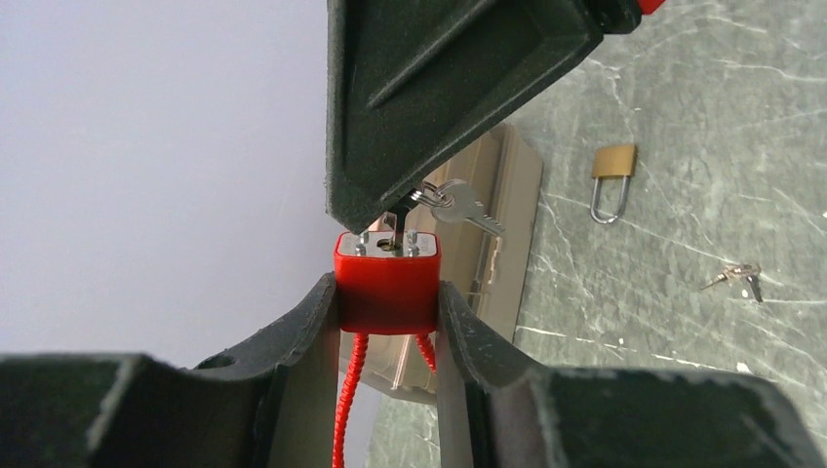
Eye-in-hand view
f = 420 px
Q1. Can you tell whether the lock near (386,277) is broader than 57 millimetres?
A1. No.

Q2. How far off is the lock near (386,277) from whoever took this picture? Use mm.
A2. Approximately 130 millimetres.

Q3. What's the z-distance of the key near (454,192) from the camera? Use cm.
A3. Approximately 13.9 centimetres.

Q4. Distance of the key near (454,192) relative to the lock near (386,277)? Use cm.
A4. Approximately 3.6 centimetres.

